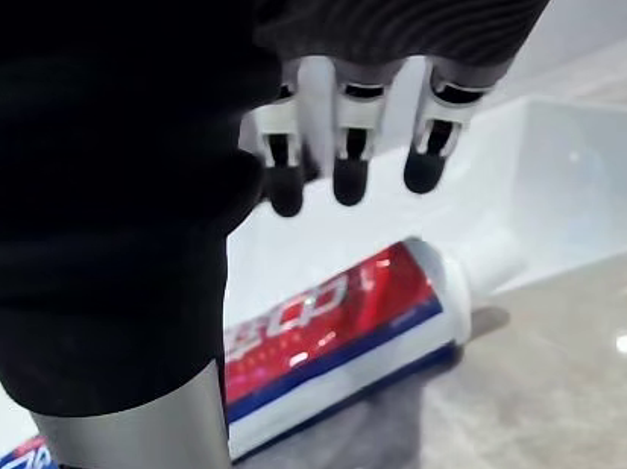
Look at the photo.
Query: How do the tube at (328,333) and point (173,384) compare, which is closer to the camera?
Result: point (173,384)
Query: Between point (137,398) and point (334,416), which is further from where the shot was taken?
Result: point (334,416)
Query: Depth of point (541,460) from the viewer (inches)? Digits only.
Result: 3.3
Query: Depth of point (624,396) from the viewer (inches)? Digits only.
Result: 3.4
